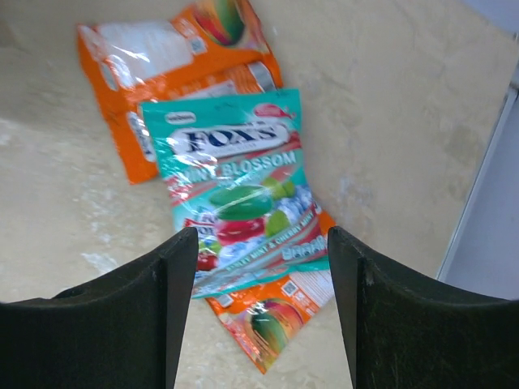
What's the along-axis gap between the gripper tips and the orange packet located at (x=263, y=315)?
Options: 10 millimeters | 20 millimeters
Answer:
20 millimeters
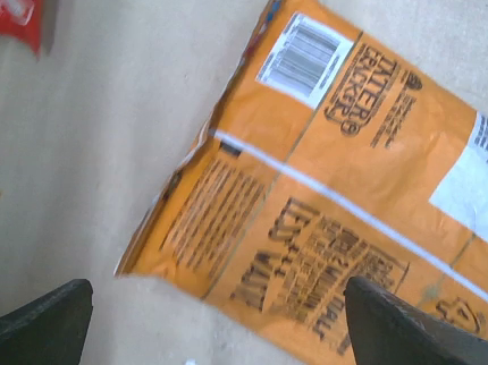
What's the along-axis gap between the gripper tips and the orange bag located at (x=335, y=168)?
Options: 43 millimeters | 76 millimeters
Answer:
76 millimeters
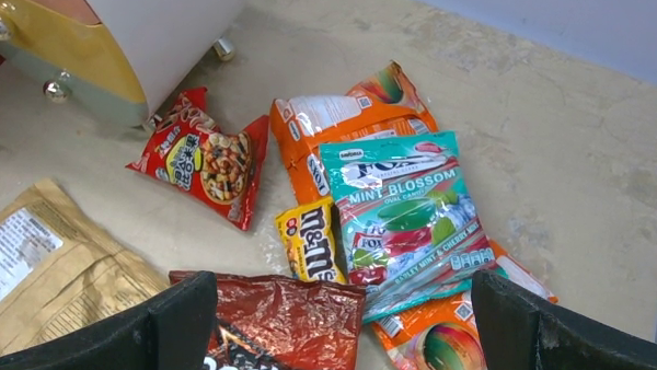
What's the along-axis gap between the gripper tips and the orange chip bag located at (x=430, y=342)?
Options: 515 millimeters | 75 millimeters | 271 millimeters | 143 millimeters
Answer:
75 millimeters
